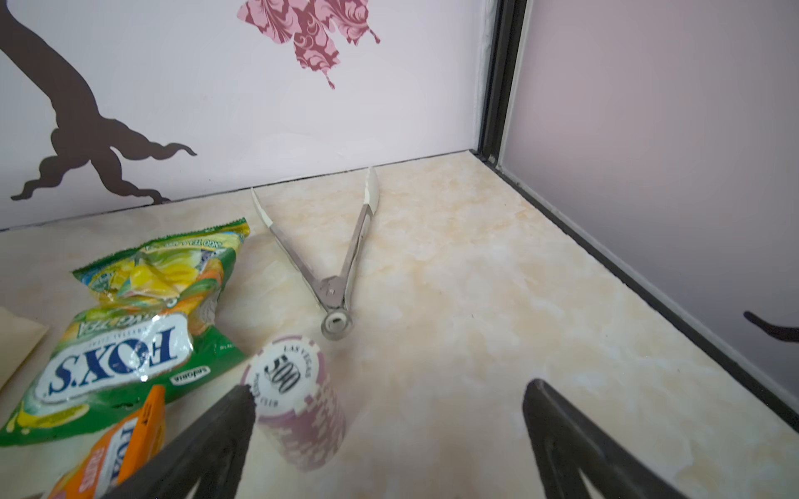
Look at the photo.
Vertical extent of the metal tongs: 1.7 cm
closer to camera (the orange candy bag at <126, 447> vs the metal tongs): the orange candy bag
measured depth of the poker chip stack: 13.0 cm
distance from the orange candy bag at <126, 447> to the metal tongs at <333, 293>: 14.4 cm
